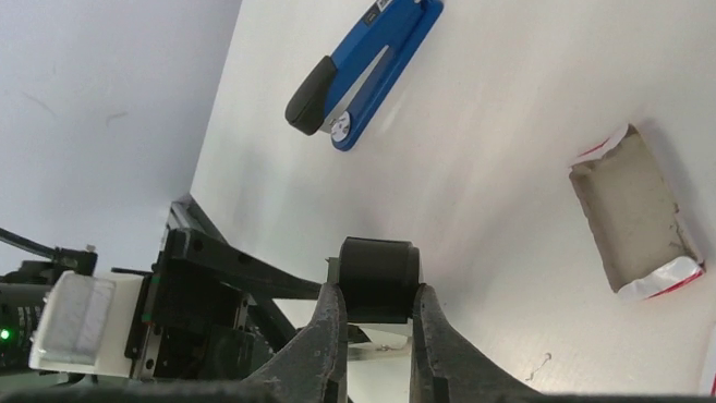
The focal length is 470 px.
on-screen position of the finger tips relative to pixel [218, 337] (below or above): above
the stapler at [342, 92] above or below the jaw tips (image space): above
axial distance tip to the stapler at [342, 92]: 25.3 centimeters
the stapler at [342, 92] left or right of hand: left
